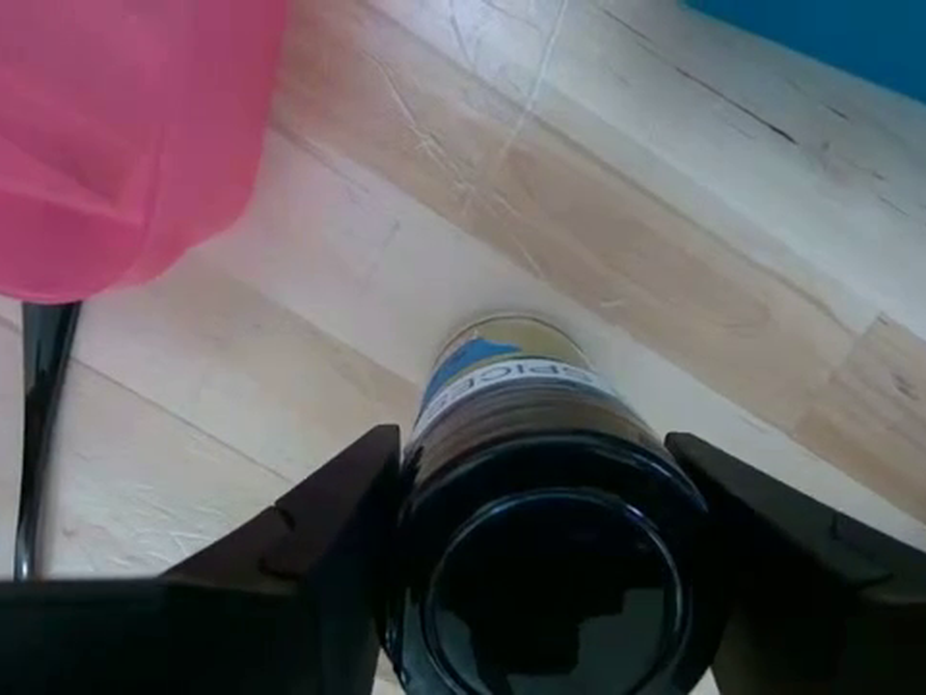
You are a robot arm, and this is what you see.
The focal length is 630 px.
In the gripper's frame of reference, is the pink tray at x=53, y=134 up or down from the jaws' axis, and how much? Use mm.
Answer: 52 mm up.
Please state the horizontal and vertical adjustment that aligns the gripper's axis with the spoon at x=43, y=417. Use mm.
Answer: 135 mm to the left / 24 mm down.
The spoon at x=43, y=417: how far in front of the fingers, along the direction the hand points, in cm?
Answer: 6.4 cm.
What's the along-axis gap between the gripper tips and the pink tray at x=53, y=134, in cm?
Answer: 7.8 cm.
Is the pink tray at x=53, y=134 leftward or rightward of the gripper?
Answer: Left.
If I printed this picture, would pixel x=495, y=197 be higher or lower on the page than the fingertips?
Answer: Higher.
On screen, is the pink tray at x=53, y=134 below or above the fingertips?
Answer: Above.
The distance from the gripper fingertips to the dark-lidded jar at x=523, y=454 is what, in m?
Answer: 0.035 m.
